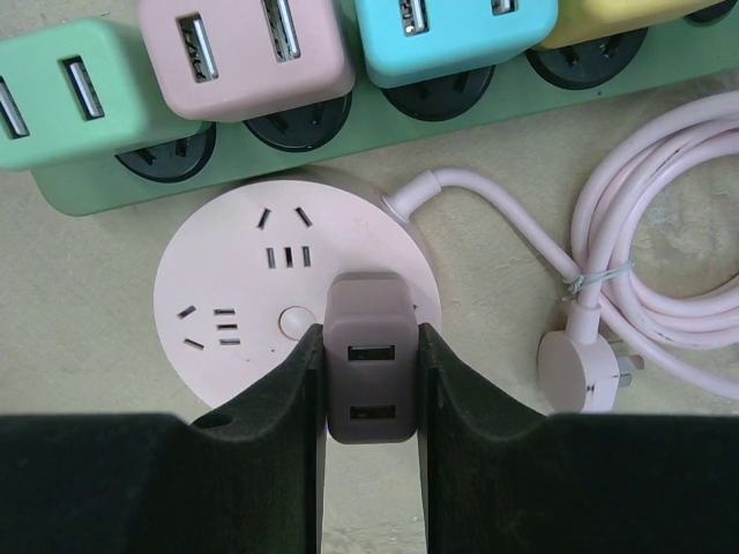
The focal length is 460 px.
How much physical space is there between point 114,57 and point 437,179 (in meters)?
0.10

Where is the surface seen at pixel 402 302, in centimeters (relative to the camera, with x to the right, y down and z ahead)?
(0.7, 0.5, 12.4)

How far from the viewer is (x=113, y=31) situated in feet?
0.28

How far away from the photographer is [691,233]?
17.6 cm

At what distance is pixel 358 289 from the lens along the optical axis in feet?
0.44

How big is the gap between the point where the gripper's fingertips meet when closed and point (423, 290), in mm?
23

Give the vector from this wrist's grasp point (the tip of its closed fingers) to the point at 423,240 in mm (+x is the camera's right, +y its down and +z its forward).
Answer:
(18, -31, 18)

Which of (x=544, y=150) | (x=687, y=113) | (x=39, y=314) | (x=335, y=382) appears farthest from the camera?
(x=39, y=314)

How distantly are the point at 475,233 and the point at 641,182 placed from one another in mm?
58

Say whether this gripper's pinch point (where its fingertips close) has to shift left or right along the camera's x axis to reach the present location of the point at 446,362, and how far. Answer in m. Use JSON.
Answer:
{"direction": "right", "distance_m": 0.017}

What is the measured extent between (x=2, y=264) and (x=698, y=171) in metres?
0.28

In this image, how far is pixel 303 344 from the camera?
12.0cm

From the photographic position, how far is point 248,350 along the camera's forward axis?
16.5cm

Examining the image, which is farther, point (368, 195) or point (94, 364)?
point (94, 364)

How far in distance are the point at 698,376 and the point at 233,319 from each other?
17.4cm

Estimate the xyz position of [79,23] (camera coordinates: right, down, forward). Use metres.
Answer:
(-0.054, -0.047, 0.082)

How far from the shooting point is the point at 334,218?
14.3 centimetres

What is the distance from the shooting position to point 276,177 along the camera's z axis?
145mm

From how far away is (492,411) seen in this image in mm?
77

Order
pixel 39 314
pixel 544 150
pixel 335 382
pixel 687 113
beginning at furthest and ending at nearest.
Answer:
pixel 39 314
pixel 544 150
pixel 687 113
pixel 335 382

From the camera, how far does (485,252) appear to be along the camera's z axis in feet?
0.59

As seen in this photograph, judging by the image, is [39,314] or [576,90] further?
[39,314]

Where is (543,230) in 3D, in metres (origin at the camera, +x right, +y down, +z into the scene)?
(0.062, -0.020, 0.169)

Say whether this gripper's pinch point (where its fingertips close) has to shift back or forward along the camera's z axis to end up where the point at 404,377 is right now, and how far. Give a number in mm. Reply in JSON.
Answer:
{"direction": "back", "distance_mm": 29}

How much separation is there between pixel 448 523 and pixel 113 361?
183mm

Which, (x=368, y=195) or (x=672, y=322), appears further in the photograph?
(x=672, y=322)

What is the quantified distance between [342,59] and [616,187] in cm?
10.9
